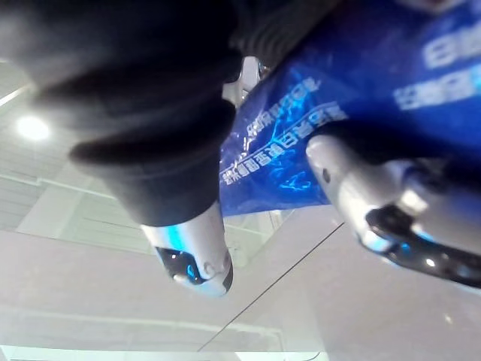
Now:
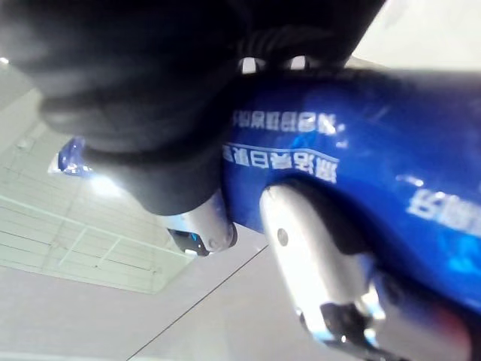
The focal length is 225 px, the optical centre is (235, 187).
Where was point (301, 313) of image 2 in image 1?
on the gripper
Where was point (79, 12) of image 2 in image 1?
on the gripper
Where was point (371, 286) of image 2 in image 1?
on the gripper
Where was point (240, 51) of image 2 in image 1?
on the gripper
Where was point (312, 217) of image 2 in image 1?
moved
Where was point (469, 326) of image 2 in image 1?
on the gripper
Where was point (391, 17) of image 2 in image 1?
out of view
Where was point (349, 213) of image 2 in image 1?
on the gripper
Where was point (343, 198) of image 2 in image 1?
on the gripper
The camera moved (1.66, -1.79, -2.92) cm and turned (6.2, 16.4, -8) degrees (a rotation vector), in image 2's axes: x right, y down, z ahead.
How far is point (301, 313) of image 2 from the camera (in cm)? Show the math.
Same point in image 1: it moves with the camera, so can't triangulate
Depth by eye ≈ 6.3 cm
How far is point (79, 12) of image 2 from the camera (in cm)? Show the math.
Same point in image 1: it moves with the camera, so can't triangulate
Depth by eye ≈ 4.2 cm
